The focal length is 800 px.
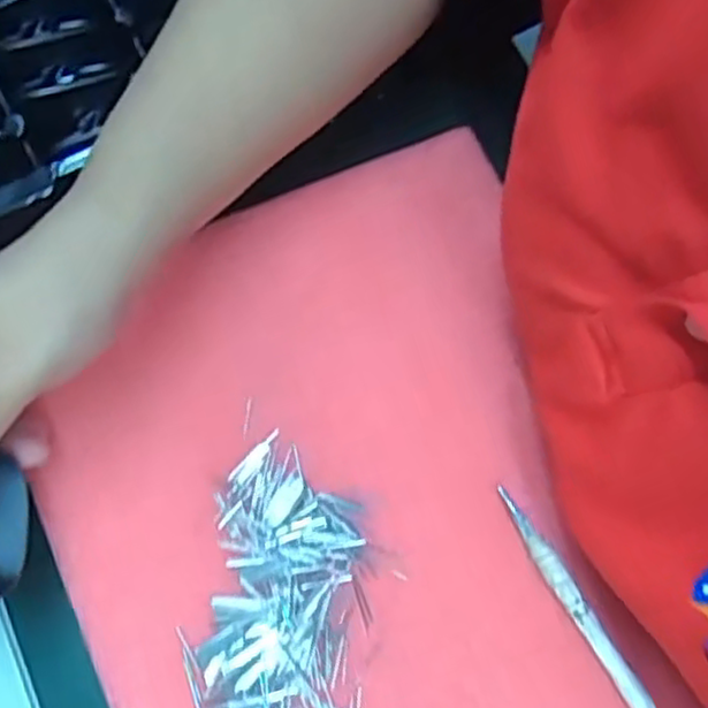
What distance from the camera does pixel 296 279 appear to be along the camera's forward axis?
38.1cm

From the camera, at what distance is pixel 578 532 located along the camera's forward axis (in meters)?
0.30

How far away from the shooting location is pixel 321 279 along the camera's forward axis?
0.38 metres

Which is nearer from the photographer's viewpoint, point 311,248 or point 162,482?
point 162,482

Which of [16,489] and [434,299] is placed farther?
[434,299]

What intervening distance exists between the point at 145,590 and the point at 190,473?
0.05m

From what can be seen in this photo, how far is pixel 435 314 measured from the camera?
1.249 ft

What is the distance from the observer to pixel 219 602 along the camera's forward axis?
33.3 centimetres

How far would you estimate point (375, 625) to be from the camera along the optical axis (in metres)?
0.33

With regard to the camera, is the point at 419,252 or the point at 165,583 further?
the point at 419,252

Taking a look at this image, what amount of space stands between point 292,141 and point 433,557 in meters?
0.20

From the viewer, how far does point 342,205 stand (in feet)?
1.30

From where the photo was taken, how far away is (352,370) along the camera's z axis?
0.37 meters

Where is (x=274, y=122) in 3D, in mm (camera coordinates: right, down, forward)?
(-36, -101, 360)

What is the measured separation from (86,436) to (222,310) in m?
0.08

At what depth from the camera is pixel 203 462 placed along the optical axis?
354mm

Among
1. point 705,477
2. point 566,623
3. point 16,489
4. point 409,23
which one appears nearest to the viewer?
point 705,477

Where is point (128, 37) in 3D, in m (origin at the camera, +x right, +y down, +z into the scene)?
(-0.112, -0.155, 0.406)

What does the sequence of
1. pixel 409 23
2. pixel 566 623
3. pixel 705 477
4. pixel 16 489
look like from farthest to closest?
pixel 409 23 → pixel 566 623 → pixel 16 489 → pixel 705 477

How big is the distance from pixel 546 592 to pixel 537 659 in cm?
2.8

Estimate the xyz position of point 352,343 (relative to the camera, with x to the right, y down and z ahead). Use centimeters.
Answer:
(-0.1, -0.4, 37.6)

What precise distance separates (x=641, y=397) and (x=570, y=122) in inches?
3.81

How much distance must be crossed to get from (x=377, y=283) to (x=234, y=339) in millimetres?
73
